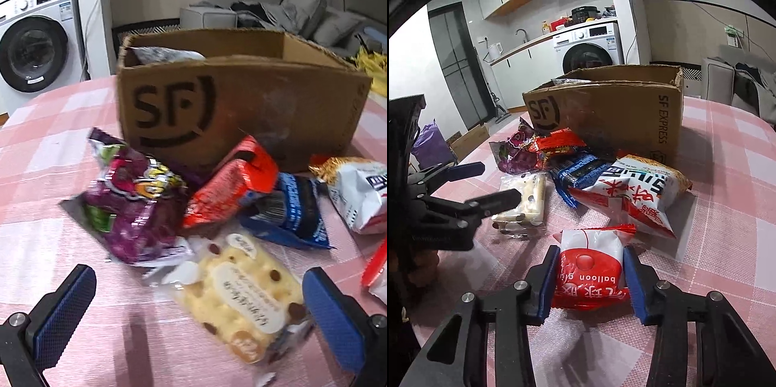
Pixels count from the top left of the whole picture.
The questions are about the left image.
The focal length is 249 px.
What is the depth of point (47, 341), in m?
0.061
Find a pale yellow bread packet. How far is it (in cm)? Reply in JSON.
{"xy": [246, 301], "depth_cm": 13.2}
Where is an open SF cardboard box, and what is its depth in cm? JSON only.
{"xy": [246, 104], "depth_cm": 19.1}
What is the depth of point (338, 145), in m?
0.243
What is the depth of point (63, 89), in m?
0.502
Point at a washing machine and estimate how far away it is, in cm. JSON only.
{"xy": [33, 52], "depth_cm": 130.0}
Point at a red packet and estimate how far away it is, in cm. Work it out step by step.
Pixel: (226, 192)
Endpoints: (196, 228), (267, 153)
Apparent span = √((267 - 196)² + (228 - 153)²) = 103 px
True span ≈ 7.4 cm
Distance from the camera = focal length × true span / apparent span = 249 × 7.4 / 103 = 17.9 cm
